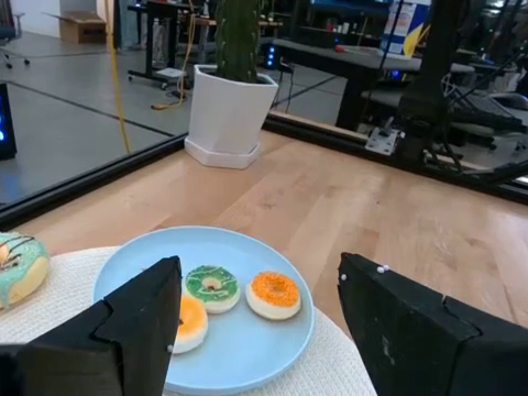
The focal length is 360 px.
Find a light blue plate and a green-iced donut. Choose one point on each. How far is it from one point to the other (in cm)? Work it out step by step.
Light blue plate: pixel (251, 348), depth ≈ 28.5 cm
Green-iced donut: pixel (210, 281), depth ≈ 32.1 cm
Gap in the image plane ≈ 5.7 cm
Depth gap = 32.1 - 28.5 = 3.6 cm
Straight-line distance = √(gap in the image plane² + depth gap²) = √(5.7² + 3.6²) = 6.7 cm
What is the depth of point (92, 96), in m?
3.704
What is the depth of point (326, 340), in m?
0.302
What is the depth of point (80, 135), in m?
2.748
